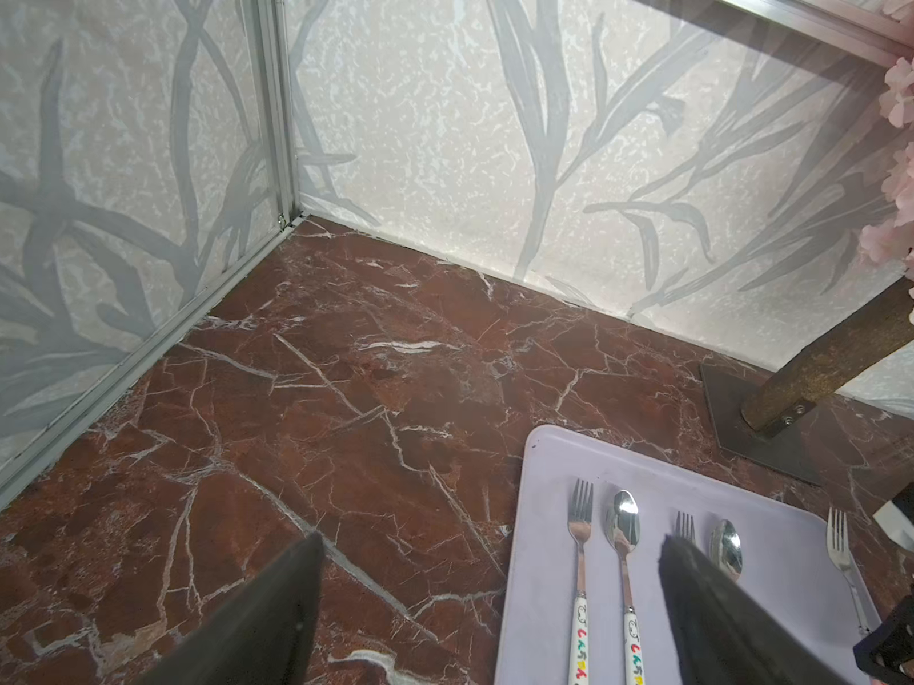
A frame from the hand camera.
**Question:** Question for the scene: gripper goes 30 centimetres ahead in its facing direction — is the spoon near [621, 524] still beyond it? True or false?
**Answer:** false

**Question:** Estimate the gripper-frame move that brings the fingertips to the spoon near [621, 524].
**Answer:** right 129 millimetres, down 227 millimetres, forward 193 millimetres

